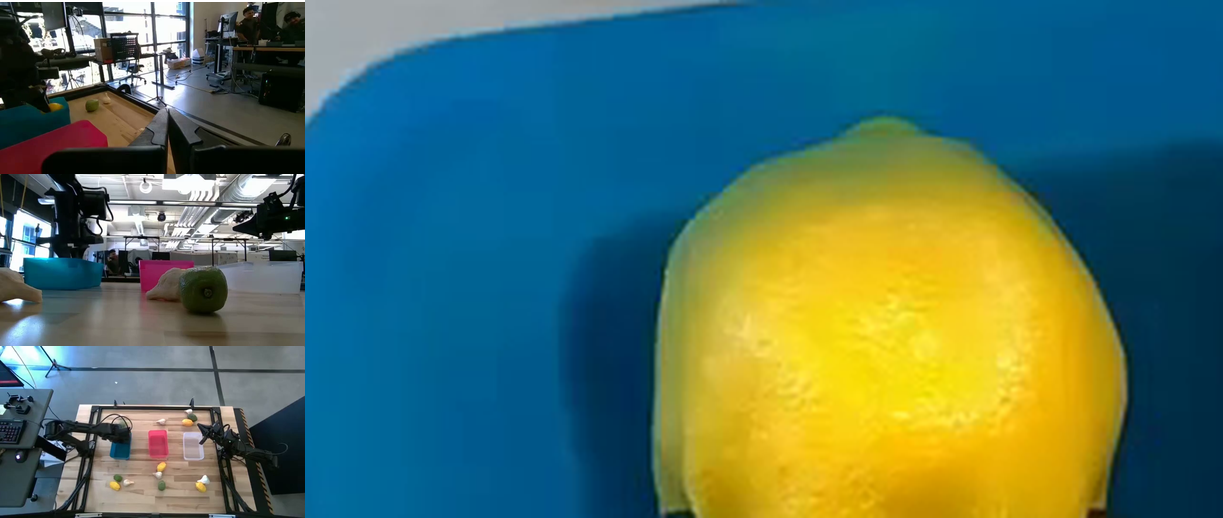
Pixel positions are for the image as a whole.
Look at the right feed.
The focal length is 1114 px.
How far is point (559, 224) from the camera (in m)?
0.15
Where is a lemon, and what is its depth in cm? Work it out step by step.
Position in the image: (888, 471)
Opposite edges: (659, 477), (1108, 477)
Apparent span = 1108 - 659 = 449 px
True span ≈ 4.0 cm
Distance from the camera = focal length · true span / apparent span = 1114 · 4.0 / 449 = 9.9 cm
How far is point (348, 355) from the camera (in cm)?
15.0
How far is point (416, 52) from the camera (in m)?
0.15
